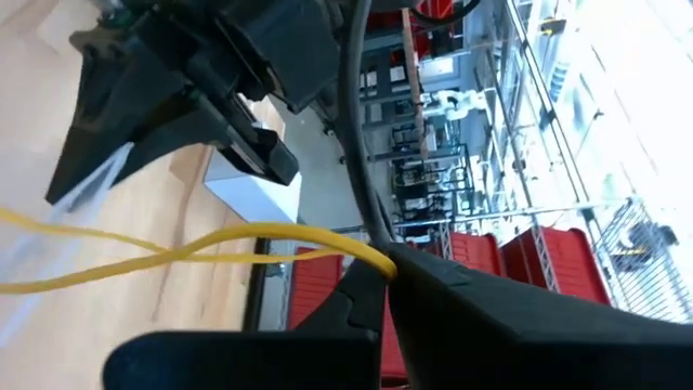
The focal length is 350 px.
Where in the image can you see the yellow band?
(363,255)

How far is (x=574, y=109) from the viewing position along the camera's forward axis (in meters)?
4.076

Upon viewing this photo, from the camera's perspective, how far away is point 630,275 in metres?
3.093

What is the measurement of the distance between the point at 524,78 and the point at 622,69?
1.092 m

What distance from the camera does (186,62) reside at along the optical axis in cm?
16.3

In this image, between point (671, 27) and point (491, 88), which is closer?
point (671, 27)

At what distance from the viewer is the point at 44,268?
29.0 cm

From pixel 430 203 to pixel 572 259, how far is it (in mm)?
3640

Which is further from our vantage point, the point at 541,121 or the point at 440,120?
the point at 541,121

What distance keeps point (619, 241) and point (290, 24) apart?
402.2 centimetres

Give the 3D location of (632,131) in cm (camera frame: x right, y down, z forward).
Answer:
(274.9, -63.7, 335.4)

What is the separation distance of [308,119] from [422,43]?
1696 millimetres

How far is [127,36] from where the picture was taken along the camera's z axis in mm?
142

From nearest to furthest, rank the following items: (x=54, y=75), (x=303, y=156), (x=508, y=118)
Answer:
1. (x=54, y=75)
2. (x=303, y=156)
3. (x=508, y=118)

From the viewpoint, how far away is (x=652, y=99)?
10.459 feet

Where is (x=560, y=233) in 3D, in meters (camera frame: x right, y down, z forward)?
(0.823, 0.140, 1.354)

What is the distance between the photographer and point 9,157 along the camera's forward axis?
27.5cm

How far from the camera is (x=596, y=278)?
1266mm
